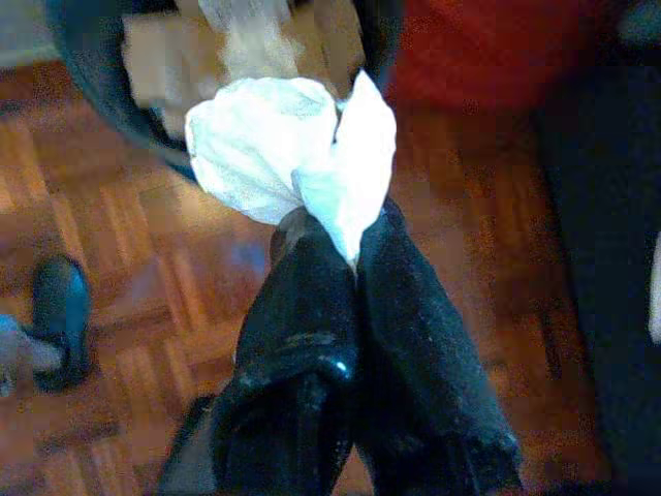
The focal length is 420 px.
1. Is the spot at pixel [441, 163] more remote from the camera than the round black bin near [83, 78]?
yes
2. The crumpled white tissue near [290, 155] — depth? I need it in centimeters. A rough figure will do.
8 centimeters
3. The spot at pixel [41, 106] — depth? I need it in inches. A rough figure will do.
22 inches
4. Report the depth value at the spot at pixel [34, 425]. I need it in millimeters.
589 millimeters
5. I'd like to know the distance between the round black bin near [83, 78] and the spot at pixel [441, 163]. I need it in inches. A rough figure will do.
19 inches
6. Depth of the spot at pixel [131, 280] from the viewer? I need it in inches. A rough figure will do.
23 inches
